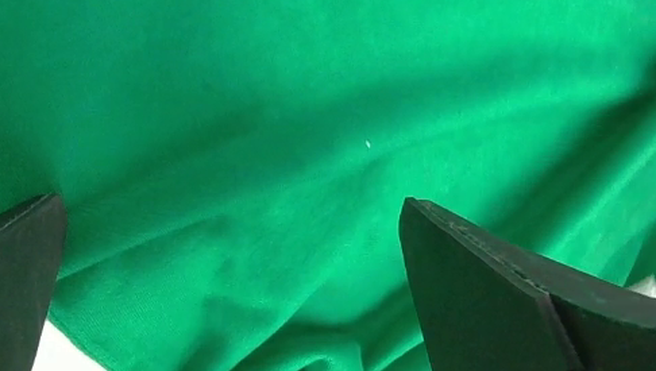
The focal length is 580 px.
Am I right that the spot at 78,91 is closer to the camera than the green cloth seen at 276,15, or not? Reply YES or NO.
YES
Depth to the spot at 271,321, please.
20.4 cm
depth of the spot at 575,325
8.1 cm
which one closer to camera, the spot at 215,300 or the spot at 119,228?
the spot at 119,228
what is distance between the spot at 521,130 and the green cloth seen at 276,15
14.0 cm
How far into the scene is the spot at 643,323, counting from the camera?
7.4 cm
